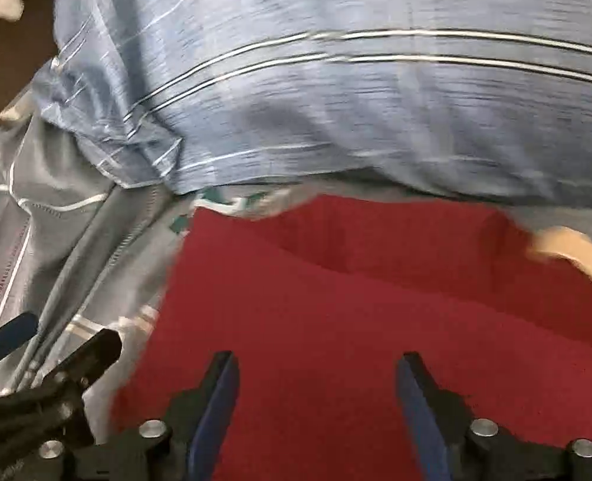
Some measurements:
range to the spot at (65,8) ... 0.299 m
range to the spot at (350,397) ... 0.143 m
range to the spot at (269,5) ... 0.202 m
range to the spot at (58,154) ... 0.313 m
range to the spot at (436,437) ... 0.070 m
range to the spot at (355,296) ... 0.178 m
